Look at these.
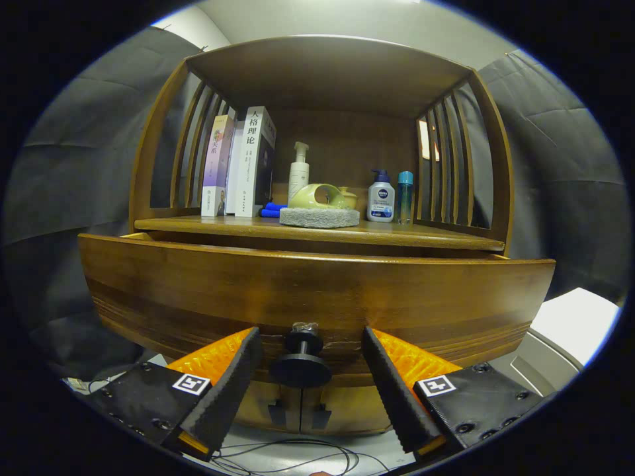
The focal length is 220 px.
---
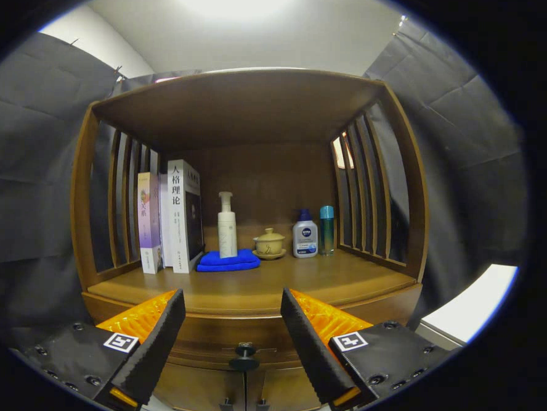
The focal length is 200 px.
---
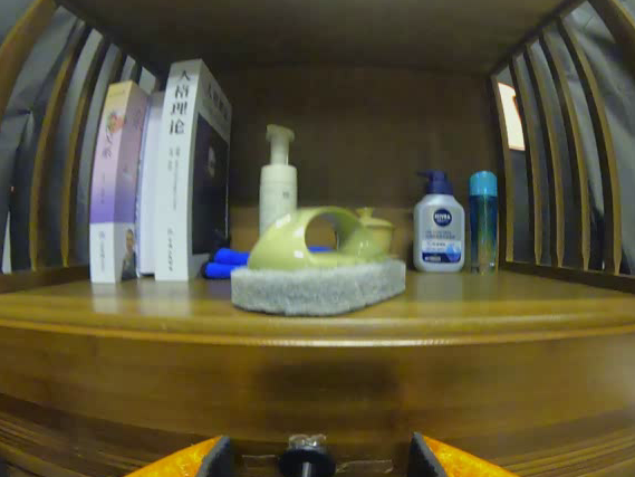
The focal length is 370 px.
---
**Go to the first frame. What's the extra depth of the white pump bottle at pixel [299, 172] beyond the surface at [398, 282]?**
0.315 m

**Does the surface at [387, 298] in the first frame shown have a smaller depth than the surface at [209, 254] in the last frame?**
yes

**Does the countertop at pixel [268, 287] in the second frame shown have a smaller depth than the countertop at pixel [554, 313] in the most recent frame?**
no

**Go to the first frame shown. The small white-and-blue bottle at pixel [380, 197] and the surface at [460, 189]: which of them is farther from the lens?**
the small white-and-blue bottle at pixel [380, 197]

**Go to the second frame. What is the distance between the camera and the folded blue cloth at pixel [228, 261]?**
0.394 m

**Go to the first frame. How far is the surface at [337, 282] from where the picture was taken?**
0.138 m

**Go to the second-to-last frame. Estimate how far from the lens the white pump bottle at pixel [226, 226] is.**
0.453 m

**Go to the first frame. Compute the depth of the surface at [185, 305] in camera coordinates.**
0.145 m

